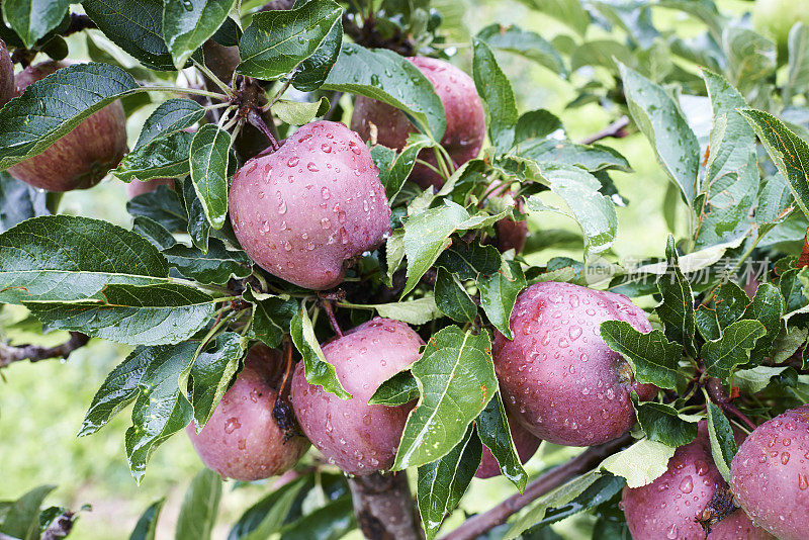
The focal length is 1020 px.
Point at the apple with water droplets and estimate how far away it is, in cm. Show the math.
Pixel: (309, 206)
Opposite edges: (263, 267), (362, 142)
Span in pixels = sqrt((362 - 263)^2 + (267 - 142)^2) = 159 px
Real span ≈ 7.3 cm
Distance = focal length * real span / span in pixels = 1020 * 7.3 / 159 = 46.8 cm
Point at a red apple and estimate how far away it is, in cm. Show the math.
Pixel: (454, 109)
Opposite edges: (352, 128), (483, 112)
Span in pixels = sqrt((483 - 352)^2 + (128 - 112)^2) = 132 px
Real span ≈ 7.5 cm
Distance = focal length * real span / span in pixels = 1020 * 7.5 / 132 = 58.0 cm
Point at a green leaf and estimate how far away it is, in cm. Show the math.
Pixel: (132, 313)
Opposite edges: (33, 313), (213, 309)
Span in pixels = sqrt((213 - 33)^2 + (313 - 309)^2) = 180 px
Real span ≈ 8.2 cm
Distance = focal length * real span / span in pixels = 1020 * 8.2 / 180 = 46.5 cm
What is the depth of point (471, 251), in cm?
48.9
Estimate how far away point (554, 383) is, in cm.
47.3
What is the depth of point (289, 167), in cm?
45.8
